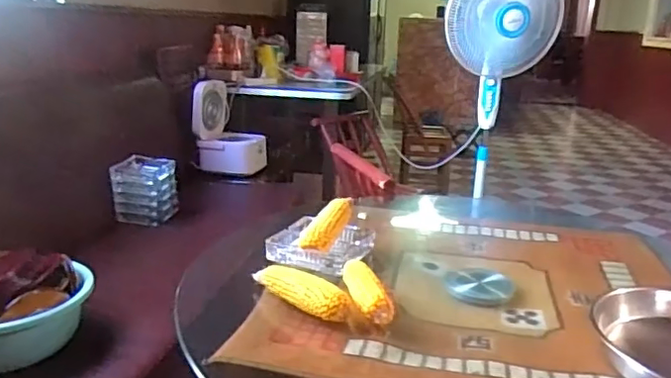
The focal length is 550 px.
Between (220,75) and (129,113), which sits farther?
(220,75)

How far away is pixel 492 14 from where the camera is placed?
2.162 metres

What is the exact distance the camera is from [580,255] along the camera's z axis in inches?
40.89

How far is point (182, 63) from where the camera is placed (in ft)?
7.315

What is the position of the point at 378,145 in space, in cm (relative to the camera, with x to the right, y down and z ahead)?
(20.9, -20.9, 269.0)

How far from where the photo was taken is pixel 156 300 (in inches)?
47.39

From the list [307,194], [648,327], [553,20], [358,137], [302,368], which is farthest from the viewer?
[358,137]

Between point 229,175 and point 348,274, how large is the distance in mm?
1363

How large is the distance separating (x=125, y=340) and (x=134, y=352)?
4.0cm

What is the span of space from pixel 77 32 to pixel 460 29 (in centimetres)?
136.8

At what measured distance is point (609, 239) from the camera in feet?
3.653

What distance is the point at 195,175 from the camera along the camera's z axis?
2050mm

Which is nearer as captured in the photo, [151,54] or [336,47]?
[151,54]

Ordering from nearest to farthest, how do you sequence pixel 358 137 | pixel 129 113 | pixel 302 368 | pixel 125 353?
pixel 302 368
pixel 125 353
pixel 129 113
pixel 358 137

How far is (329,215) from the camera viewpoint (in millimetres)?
957

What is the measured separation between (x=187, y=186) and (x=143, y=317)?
90.5 cm

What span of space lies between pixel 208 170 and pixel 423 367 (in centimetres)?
152.7

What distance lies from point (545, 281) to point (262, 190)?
1.233m

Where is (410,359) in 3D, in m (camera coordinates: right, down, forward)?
(0.096, 0.219, 0.709)

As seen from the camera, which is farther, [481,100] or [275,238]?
[481,100]

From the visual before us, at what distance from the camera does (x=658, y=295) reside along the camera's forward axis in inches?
29.16

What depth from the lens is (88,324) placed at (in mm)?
1125

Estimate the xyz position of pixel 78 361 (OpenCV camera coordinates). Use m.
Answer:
(-0.480, 0.323, 1.035)
